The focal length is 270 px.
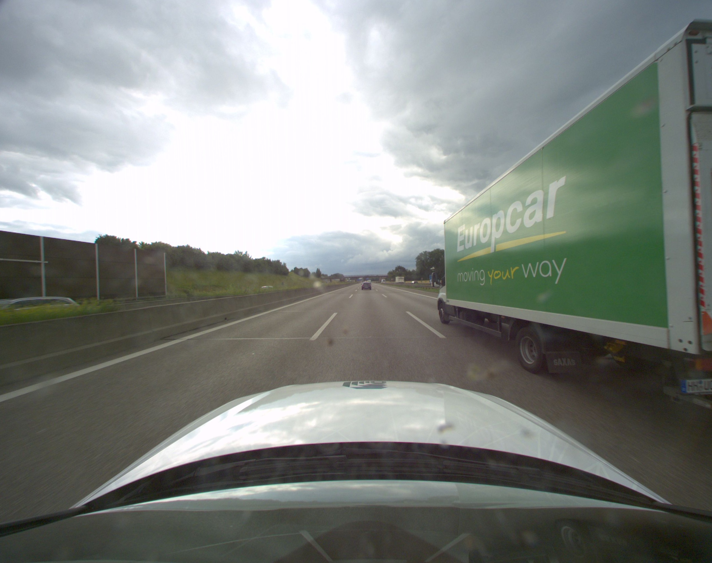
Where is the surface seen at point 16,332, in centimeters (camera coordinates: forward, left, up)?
(447, 578, -87)

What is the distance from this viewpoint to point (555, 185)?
11.3 feet

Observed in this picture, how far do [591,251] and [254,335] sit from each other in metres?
7.61

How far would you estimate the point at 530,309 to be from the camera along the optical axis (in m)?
4.02

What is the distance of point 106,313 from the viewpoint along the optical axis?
609 cm

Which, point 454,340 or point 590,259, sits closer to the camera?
point 590,259

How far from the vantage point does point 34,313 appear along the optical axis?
5.07 metres

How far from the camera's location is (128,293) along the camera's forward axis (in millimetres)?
35158

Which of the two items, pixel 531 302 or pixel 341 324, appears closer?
pixel 531 302

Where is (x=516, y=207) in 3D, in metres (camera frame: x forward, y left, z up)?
(4.29, -2.51, 1.15)

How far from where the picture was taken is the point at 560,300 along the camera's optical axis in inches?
133

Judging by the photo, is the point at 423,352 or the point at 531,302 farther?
the point at 423,352

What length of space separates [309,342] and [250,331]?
266 centimetres

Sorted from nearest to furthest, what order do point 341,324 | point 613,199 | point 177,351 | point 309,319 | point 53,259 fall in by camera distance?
point 613,199
point 177,351
point 341,324
point 309,319
point 53,259

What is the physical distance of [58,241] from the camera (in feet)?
90.2

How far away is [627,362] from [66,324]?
29.3 ft

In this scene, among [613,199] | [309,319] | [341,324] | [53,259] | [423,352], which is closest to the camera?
[613,199]

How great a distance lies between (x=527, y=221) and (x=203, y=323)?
999 centimetres

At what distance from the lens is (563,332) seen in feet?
12.7

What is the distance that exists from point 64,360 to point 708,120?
29.7 feet

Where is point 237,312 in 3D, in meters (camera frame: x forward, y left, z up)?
(12.00, 5.55, -1.44)

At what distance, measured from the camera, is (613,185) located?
2.65 metres

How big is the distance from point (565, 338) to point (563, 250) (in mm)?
1331
